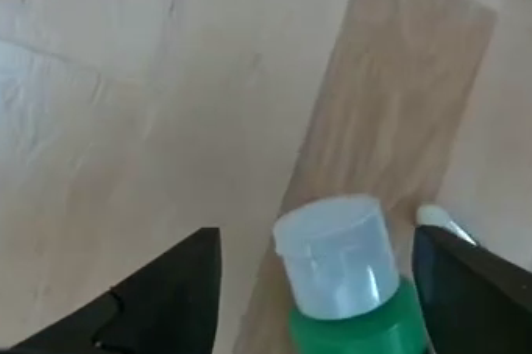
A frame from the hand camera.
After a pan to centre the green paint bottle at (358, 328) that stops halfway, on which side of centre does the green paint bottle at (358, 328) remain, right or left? Right
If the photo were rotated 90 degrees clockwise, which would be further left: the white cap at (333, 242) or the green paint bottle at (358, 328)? The green paint bottle
